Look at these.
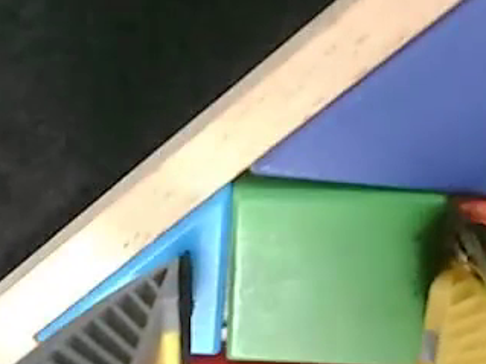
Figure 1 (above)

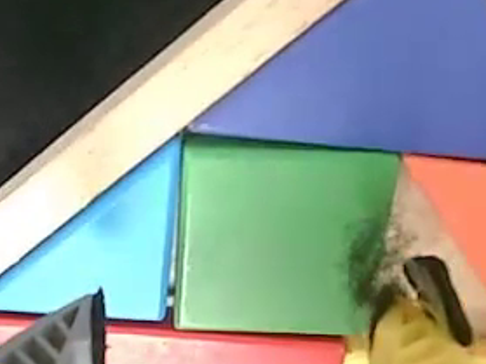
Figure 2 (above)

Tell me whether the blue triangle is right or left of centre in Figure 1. Right
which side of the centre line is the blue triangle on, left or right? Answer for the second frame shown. Left
